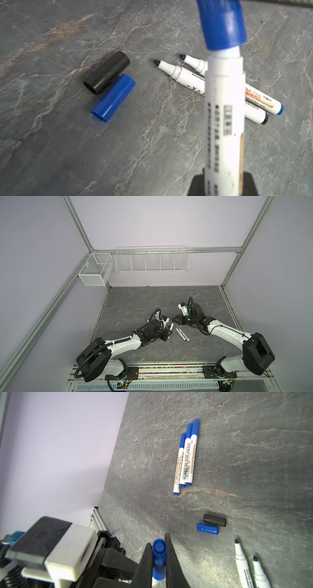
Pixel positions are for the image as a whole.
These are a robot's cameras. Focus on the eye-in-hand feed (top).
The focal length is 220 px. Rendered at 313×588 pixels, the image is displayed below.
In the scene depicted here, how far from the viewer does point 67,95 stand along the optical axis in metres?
0.181

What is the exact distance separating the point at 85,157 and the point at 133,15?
114 mm

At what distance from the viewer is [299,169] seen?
219 mm

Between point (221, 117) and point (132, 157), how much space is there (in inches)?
5.19

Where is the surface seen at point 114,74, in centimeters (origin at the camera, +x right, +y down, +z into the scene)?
(-3.0, -1.8, 18.1)

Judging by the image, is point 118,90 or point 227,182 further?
point 118,90

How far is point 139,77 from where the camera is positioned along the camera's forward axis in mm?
197

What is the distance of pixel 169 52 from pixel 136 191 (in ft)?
0.356

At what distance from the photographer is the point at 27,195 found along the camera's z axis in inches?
6.53

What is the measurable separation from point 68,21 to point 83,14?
0.039ft

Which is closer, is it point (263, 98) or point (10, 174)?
point (10, 174)

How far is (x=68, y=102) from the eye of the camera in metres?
0.181

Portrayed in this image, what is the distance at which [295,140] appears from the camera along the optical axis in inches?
8.88

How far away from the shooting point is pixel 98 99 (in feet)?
0.609

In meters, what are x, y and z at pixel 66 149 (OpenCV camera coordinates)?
(-0.057, 0.030, 0.175)

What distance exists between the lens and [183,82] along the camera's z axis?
197mm

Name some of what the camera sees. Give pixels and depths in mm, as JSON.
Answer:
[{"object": "loose blue cap", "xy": [112, 98], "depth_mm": 176}, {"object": "white pen", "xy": [223, 128], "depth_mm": 61}, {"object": "black cap", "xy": [106, 73], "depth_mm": 178}]
